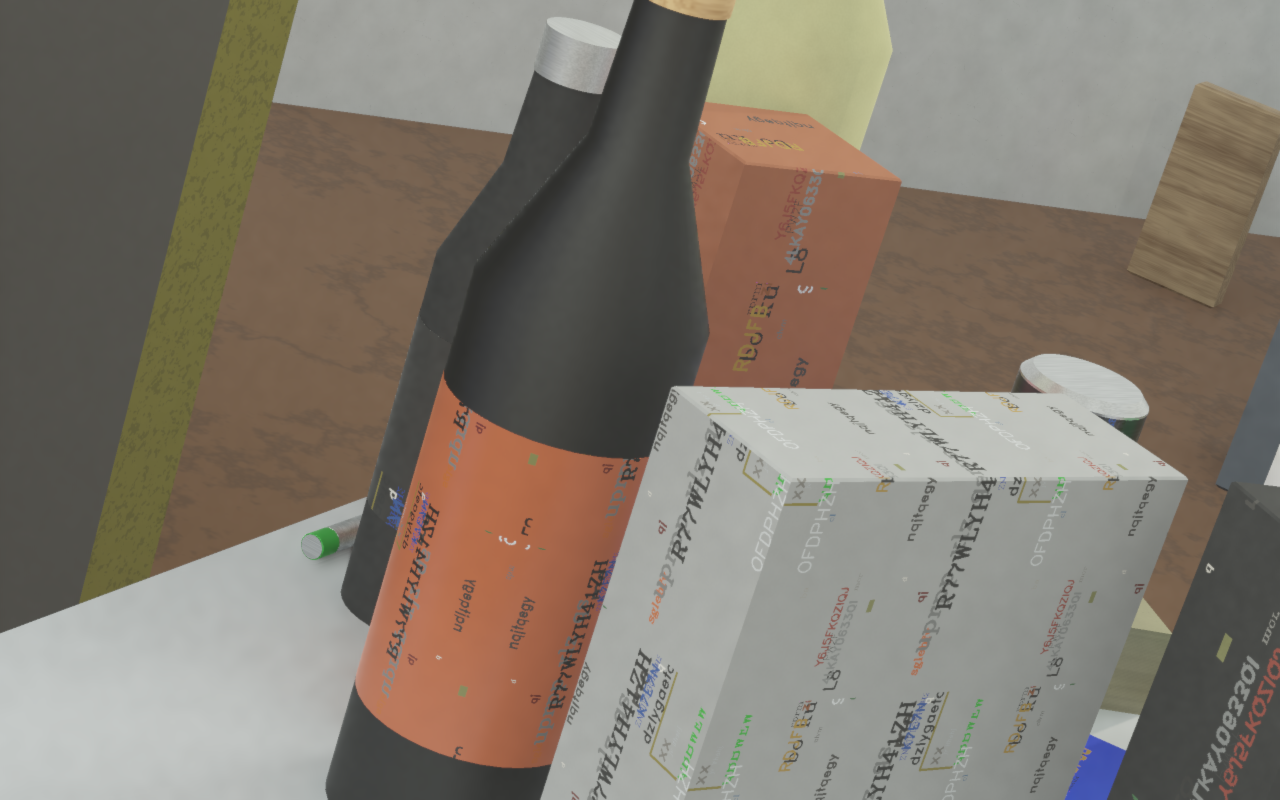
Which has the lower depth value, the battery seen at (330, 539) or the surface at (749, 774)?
surface at (749, 774)
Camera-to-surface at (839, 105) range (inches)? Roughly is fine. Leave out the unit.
45
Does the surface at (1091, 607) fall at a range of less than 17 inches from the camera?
No.
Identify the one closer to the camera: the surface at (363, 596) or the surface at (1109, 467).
surface at (1109, 467)
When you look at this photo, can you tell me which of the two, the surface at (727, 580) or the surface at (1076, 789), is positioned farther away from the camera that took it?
surface at (1076, 789)
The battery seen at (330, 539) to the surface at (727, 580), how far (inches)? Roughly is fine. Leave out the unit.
14
